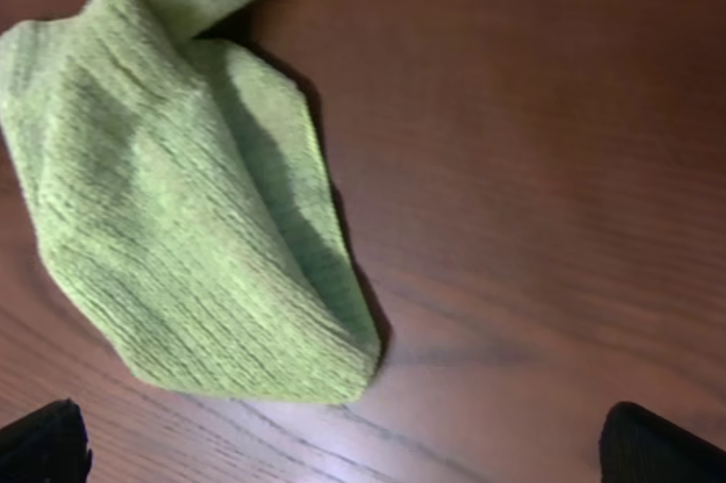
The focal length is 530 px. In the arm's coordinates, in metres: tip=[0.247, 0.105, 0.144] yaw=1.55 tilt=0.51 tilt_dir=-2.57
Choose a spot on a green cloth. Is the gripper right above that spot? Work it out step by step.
Green cloth: pixel (161, 131)
Going straight down, the gripper lands at: (439, 322)
Gap right in the image ≈ -0.123 m
Gap up in the image ≈ 0.087 m
Image right, in the arm's axes = (cos(yaw), sin(yaw)) = (cos(1.55), sin(1.55)) = (0.021, 1.000)
Image up, in the arm's axes = (-sin(yaw), cos(yaw)) = (-1.000, 0.021)
Move = gap right × image right + gap up × image up = -0.123 × (0.021, 1.000) + 0.087 × (-1.000, 0.021) = (-0.090, -0.121) m
Goal = tip + move = (0.247, 0.105) + (-0.090, -0.121) = (0.157, -0.016) m
Length of the move = √((-0.090)² + (-0.121)²) = 0.151 m
Lined up (within 0.02 m)? 0.151 ≥ 0.02, so no
